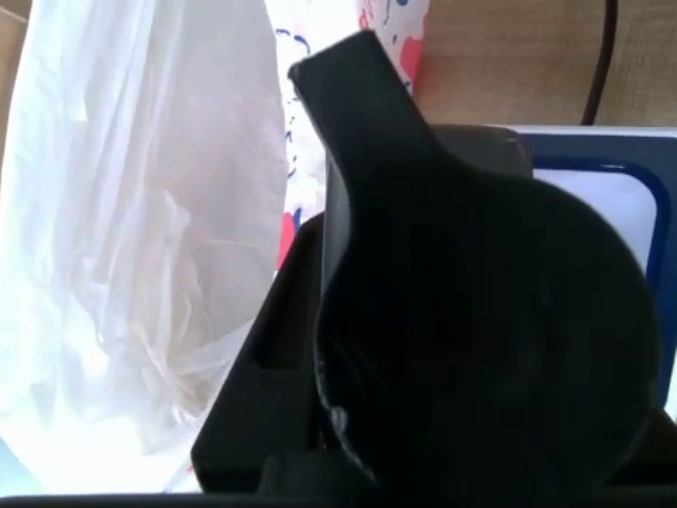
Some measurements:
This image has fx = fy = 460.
From where the picture was taken, the bag at (126, 242) is about 294mm away.
The direct distance between the bag at (126, 242) and the surface at (648, 30) works out to 304mm.
From where the picture was taken, the surface at (648, 30) is about 197mm away.
Between the surface at (21, 323) and the surface at (217, 203), the one that comes first in depth is the surface at (21, 323).
